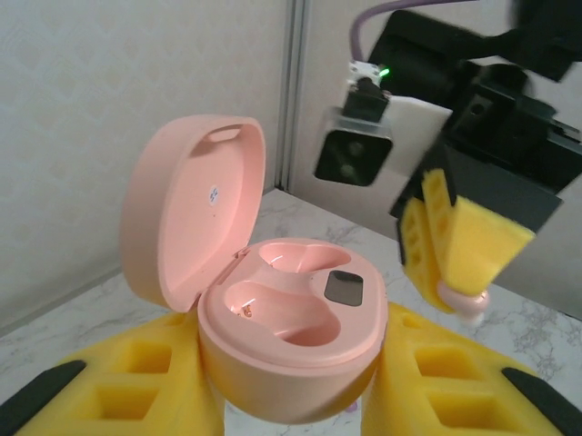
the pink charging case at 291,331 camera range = 0.075 metres
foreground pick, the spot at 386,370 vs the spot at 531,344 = the spot at 386,370
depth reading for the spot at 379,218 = 0.817 metres
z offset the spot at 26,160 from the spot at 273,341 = 0.372 metres
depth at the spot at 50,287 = 0.528 metres
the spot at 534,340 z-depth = 0.539 metres
